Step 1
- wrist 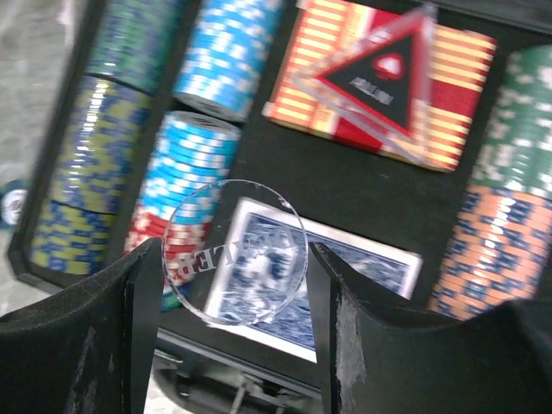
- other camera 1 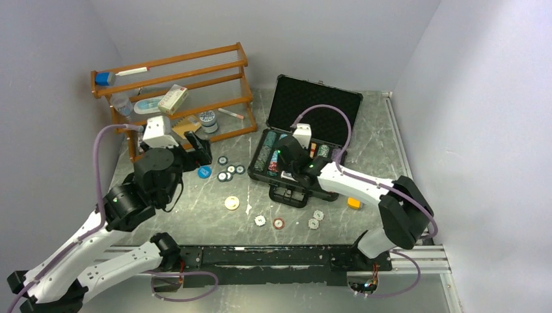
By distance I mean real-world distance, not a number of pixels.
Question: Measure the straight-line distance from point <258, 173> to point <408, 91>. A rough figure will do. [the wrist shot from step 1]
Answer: Around 8 cm.

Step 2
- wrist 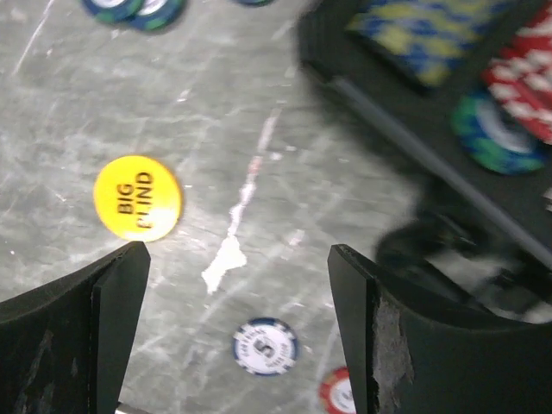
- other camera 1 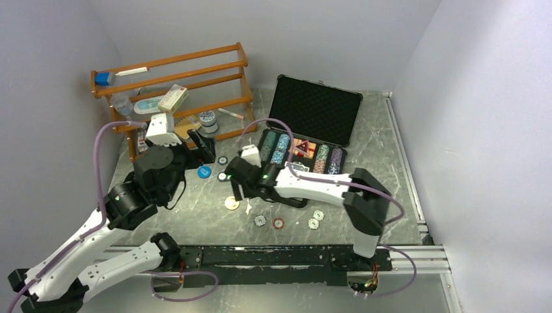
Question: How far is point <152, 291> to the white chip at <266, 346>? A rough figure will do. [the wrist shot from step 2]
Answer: 8 cm

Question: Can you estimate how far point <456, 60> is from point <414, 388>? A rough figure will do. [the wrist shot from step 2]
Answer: They're about 11 cm apart.

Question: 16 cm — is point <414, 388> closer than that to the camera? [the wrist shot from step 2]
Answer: Yes.

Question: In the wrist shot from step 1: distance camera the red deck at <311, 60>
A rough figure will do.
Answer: Maybe 18 cm.

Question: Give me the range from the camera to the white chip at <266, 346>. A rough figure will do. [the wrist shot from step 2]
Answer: It's about 23 cm away.

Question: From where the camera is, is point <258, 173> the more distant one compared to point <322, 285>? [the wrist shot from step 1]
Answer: Yes.

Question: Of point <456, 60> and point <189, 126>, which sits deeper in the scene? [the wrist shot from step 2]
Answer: point <189, 126>

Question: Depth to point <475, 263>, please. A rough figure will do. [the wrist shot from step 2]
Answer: Depth: 22 cm.

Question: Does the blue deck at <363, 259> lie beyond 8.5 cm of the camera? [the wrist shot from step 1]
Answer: Yes.

